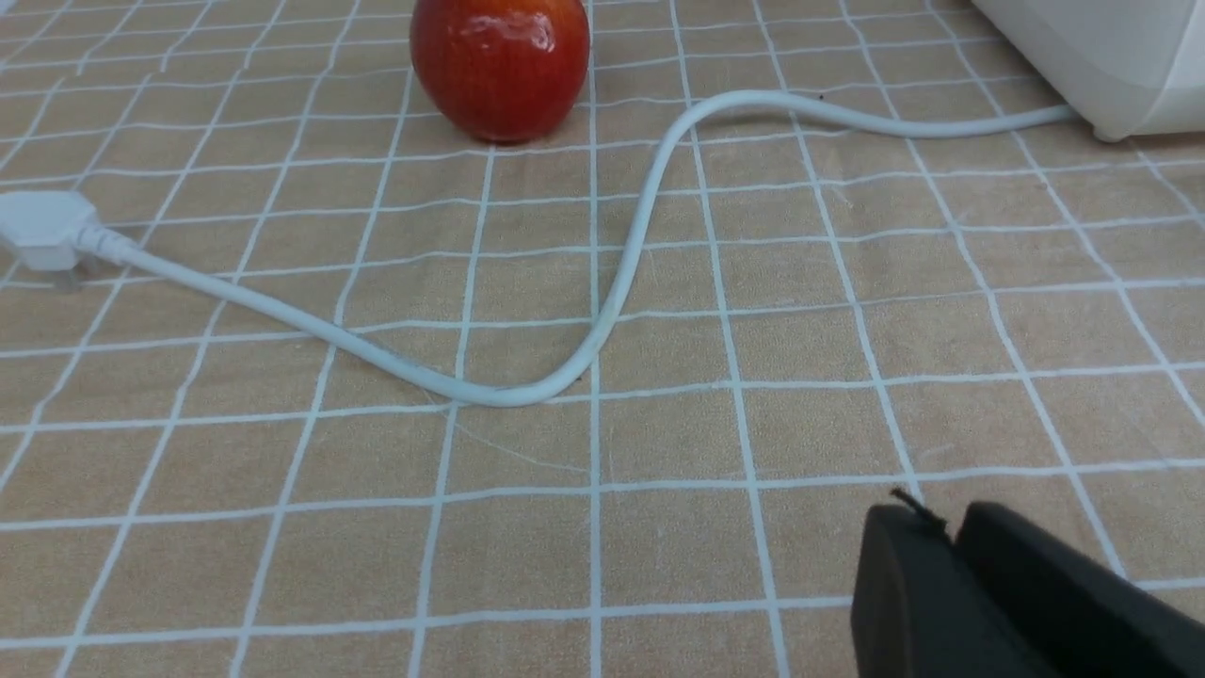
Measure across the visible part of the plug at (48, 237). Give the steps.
Actual size ≈ 3.1 cm
Endpoints: (48, 191), (48, 271)
Size in the image = 271 - 191 = 80 px
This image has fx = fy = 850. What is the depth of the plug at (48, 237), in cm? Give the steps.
Depth = focal length × actual size / size in the image = 850 × 3.1 / 80 = 32.9 cm
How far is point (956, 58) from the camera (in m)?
0.456
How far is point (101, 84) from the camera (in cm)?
42.4
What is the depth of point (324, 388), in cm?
27.9
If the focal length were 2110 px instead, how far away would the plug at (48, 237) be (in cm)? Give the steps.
Depth = focal length × actual size / size in the image = 2110 × 3.1 / 80 = 81.8 cm
